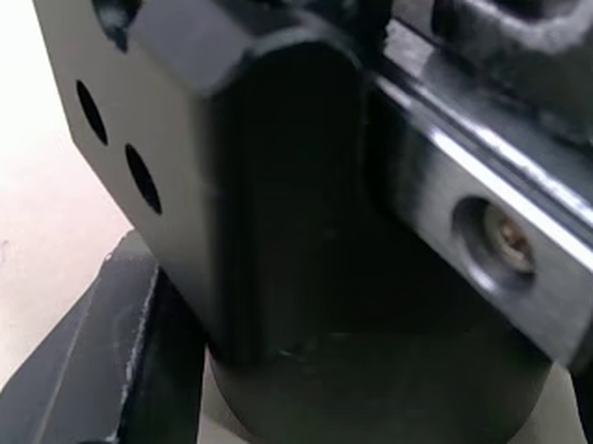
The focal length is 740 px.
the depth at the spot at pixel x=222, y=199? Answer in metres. 0.054
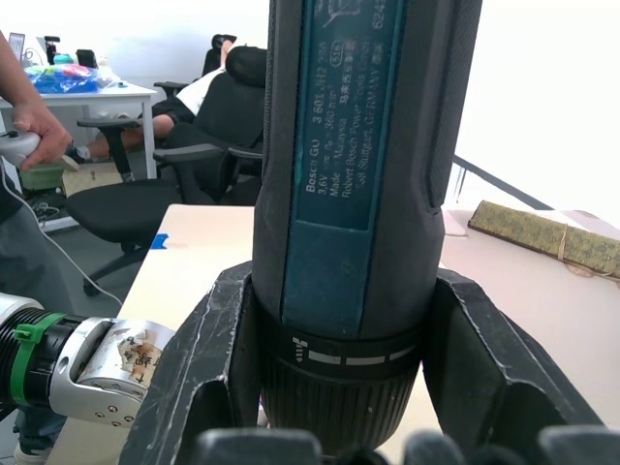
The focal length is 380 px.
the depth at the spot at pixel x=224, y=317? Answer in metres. 0.065
